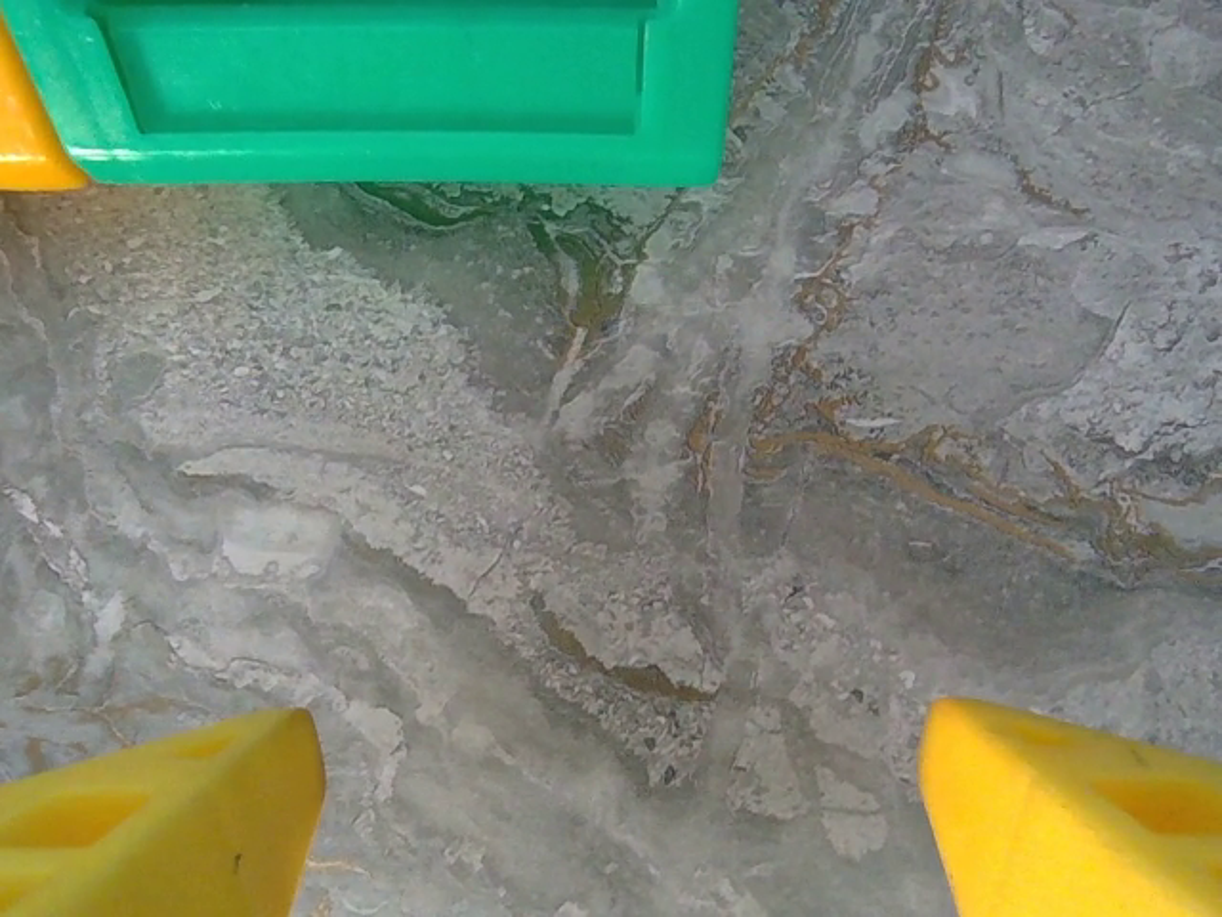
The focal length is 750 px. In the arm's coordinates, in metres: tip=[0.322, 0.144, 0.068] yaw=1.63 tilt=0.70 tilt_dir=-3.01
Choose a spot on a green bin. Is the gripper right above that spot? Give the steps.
Green bin: at (392, 86)
Spot straight below the gripper: (636, 711)
Gap right in the picture ≈ -0.039 m
Gap up in the picture ≈ 0.107 m
Picture right, in the arm's axes = (cos(yaw), sin(yaw)) = (cos(1.63), sin(1.63)) = (-0.059, 0.998)
Picture up, in the arm's axes = (-sin(yaw), cos(yaw)) = (-0.998, -0.059)
Move = gap right × picture right + gap up × picture up = -0.039 × (-0.059, 0.998) + 0.107 × (-0.998, -0.059) = (-0.104, -0.045) m
Goal = tip + move = (0.322, 0.144) + (-0.104, -0.045) = (0.218, 0.099) m
Distance to move = √((-0.104)² + (-0.045)²) = 0.113 m
Lined up (within 0.02 m)? 0.113 ≥ 0.02, so no
